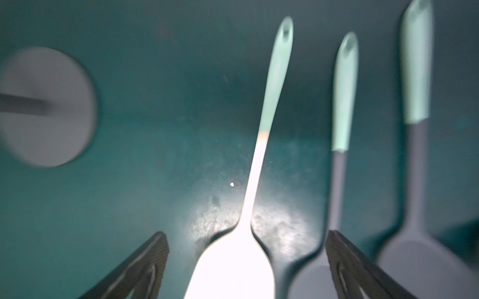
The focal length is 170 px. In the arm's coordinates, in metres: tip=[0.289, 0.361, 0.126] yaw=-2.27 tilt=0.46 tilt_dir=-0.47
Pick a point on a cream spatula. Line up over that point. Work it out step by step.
Cream spatula: pixel (249, 196)
Where the gripper would land: (256, 189)
Offset right in the image ≈ -0.008 m
Offset up in the image ≈ -0.007 m
Image right, in the arm's axes = (cos(yaw), sin(yaw)) = (cos(-2.27), sin(-2.27)) = (-0.644, -0.765)
Image up, in the arm's axes = (-sin(yaw), cos(yaw)) = (0.765, -0.644)
Move = offset right × image right + offset up × image up = -0.008 × (-0.644, -0.765) + (-0.007) × (0.765, -0.644) = (0.000, 0.011) m
Goal = tip + move = (0.289, 0.361) + (0.000, 0.011) = (0.289, 0.372) m
Distance to move = √(0.000² + 0.011²) = 0.011 m
Lined up already (within 0.02 m)? 0.011 < 0.02, so yes
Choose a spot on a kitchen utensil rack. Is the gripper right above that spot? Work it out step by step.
Kitchen utensil rack: pixel (47, 106)
Where the gripper would land: (256, 189)
Offset right in the image ≈ -0.272 m
Offset up in the image ≈ 0.094 m
Image right, in the arm's axes = (cos(yaw), sin(yaw)) = (cos(-2.27), sin(-2.27)) = (-0.644, -0.765)
Image up, in the arm's axes = (-sin(yaw), cos(yaw)) = (0.765, -0.644)
Move = offset right × image right + offset up × image up = -0.272 × (-0.644, -0.765) + 0.094 × (0.765, -0.644) = (0.247, 0.148) m
Goal = tip + move = (0.289, 0.361) + (0.247, 0.148) = (0.536, 0.509) m
Distance to move = √(0.247² + 0.148²) = 0.288 m
Lined up (within 0.02 m)? 0.288 ≥ 0.02, so no
